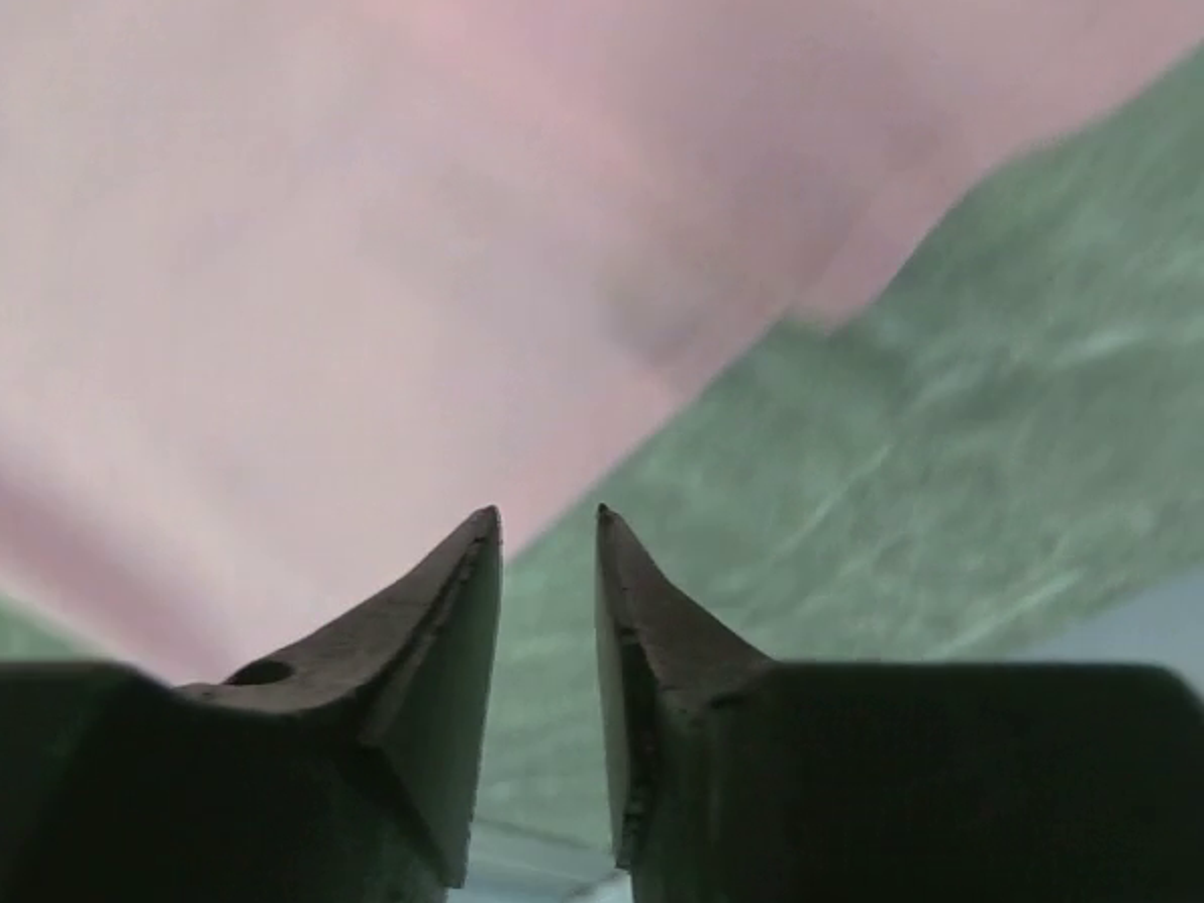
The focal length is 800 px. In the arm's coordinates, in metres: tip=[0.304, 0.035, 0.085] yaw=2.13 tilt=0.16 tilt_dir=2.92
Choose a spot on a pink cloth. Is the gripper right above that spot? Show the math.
Pink cloth: at (318, 253)
Going straight down, the gripper lands at: (522, 311)
Gap right in the image: about -0.046 m
Gap up in the image: about 0.021 m
Image right, in the arm's axes = (cos(yaw), sin(yaw)) = (cos(2.13), sin(2.13)) = (-0.531, 0.848)
Image up, in the arm's axes = (-sin(yaw), cos(yaw)) = (-0.848, -0.531)
Move = gap right * image right + gap up * image up = -0.046 * (-0.531, 0.848) + 0.021 * (-0.848, -0.531) = (0.007, -0.050) m
Target = tip + move = (0.304, 0.035) + (0.007, -0.050) = (0.311, -0.015) m
Length of the move = sqrt(0.007^2 + (-0.050)^2) = 0.050 m
Lined up (within 0.02 m)? 0.050 >= 0.02, so no
